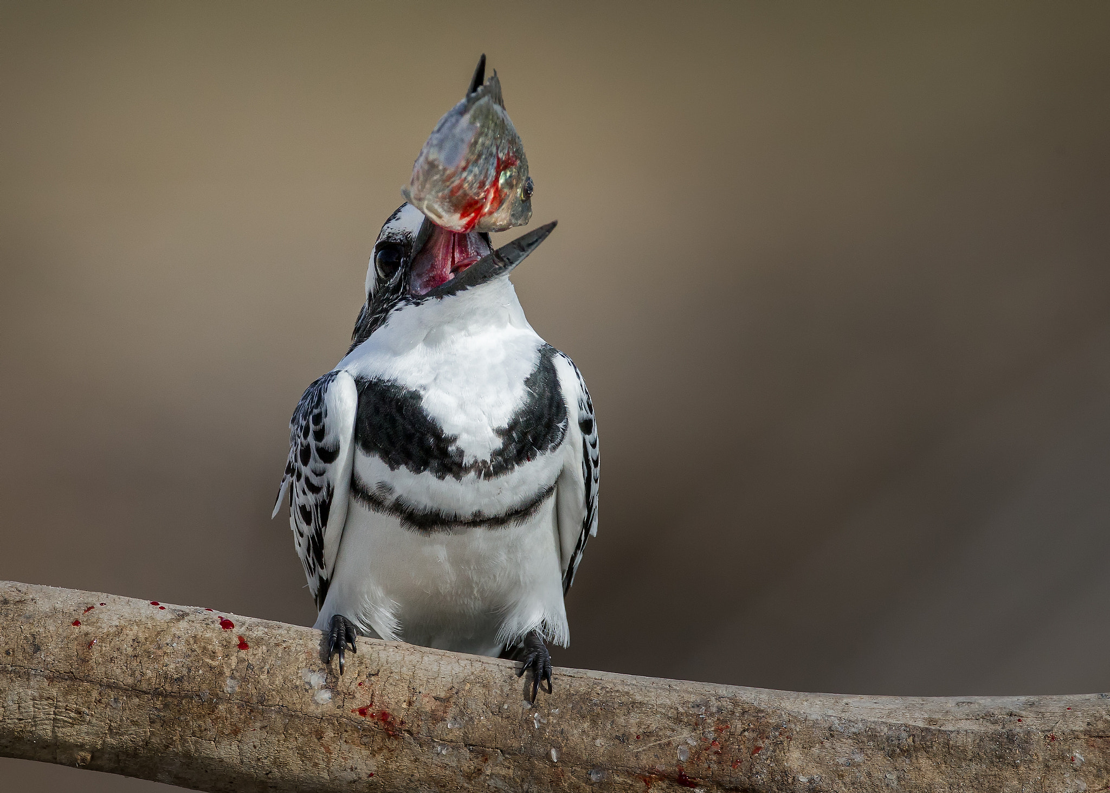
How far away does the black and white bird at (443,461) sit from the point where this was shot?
Its depth is about 42.7cm.
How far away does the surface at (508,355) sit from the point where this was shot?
Its depth is about 44.0cm.
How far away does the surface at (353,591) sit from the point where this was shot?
Its depth is about 46.0cm.
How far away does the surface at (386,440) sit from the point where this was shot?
Its depth is about 43.3cm.
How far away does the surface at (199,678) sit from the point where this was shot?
Its depth is about 40.5cm.
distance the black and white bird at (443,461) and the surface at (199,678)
Best guess: 9.9cm.
